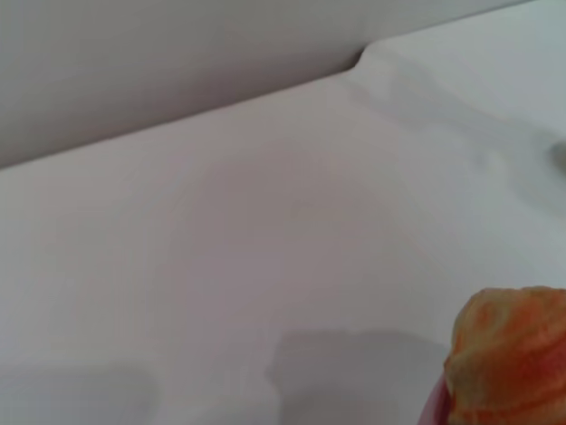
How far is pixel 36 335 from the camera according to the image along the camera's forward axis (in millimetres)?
258

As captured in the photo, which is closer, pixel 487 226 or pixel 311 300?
pixel 311 300

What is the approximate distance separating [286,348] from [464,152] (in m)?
0.243

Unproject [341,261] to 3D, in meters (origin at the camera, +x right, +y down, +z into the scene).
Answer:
(0.036, 0.030, 0.339)

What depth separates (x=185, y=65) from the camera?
0.380 meters

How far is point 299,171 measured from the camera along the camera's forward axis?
380mm

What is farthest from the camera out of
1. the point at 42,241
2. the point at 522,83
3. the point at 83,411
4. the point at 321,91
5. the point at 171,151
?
the point at 522,83

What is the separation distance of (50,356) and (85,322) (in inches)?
0.89

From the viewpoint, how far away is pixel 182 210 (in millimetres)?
330

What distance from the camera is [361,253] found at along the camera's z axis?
0.348 metres

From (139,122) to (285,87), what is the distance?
0.141m

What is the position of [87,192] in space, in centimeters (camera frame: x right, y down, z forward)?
(-11.3, -1.2, 31.9)

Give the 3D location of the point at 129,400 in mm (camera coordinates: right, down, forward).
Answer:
(-69, 85, 252)

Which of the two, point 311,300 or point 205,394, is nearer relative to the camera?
point 205,394

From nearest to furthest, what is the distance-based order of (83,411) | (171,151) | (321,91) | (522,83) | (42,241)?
1. (83,411)
2. (42,241)
3. (171,151)
4. (321,91)
5. (522,83)

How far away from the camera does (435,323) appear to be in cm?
32.9

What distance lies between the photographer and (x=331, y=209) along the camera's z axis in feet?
1.199

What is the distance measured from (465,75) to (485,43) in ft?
0.266

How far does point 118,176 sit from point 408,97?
263 millimetres

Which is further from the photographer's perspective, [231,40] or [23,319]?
[231,40]

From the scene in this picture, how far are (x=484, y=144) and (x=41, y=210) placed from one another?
344 millimetres

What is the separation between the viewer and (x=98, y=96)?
0.351 m

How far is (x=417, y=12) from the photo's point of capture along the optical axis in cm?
53.0
